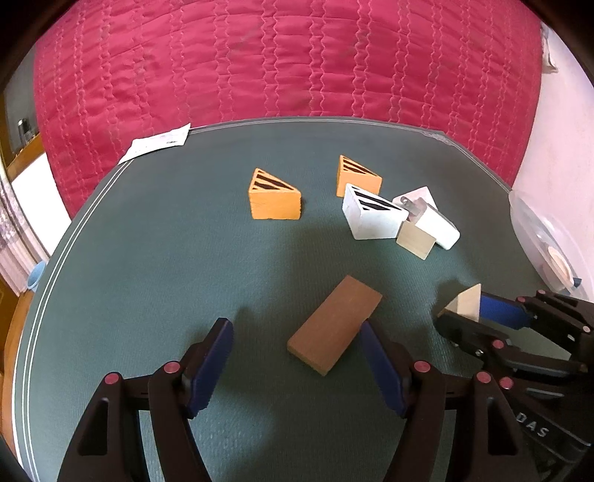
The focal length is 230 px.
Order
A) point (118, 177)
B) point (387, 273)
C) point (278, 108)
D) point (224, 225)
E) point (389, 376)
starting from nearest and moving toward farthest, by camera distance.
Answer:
1. point (389, 376)
2. point (387, 273)
3. point (224, 225)
4. point (118, 177)
5. point (278, 108)

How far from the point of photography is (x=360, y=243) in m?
0.181

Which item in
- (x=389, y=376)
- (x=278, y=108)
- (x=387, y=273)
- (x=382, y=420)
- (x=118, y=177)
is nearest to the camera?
(x=389, y=376)

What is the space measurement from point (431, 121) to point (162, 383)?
2.303ft

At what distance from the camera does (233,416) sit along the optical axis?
97 millimetres

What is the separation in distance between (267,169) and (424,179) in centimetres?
20.9

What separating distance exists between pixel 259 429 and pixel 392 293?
0.397 ft

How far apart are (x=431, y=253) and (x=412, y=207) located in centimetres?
4.4

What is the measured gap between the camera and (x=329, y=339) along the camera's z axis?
0.117 meters

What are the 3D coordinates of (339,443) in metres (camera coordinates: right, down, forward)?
(0.021, 0.094, 0.089)

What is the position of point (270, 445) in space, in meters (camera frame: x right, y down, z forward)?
(-0.014, 0.094, 0.088)

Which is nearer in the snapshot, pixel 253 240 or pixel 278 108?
pixel 253 240

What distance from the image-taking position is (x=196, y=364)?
7.4cm

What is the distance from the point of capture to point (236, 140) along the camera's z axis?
328 mm

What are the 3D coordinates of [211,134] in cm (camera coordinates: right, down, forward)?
(-16.3, -23.7, 36.0)

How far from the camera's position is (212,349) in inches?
3.36

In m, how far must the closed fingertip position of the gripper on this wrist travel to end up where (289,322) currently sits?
0.008

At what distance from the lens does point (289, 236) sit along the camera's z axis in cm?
18.3

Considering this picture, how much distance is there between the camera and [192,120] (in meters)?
0.402

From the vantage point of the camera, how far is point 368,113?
0.445 m

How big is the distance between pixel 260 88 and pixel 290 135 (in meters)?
0.177

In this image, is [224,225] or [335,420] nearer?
[335,420]

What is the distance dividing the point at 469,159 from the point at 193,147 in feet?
1.795

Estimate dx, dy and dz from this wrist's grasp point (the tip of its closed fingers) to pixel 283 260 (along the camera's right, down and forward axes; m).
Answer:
(-0.011, -0.035, 0.037)

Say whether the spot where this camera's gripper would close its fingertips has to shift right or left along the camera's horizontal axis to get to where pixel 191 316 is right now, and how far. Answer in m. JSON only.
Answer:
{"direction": "left", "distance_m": 0.069}

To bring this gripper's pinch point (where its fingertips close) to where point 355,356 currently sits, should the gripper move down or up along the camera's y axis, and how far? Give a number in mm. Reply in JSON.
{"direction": "down", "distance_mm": 21}

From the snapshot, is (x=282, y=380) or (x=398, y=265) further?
(x=398, y=265)
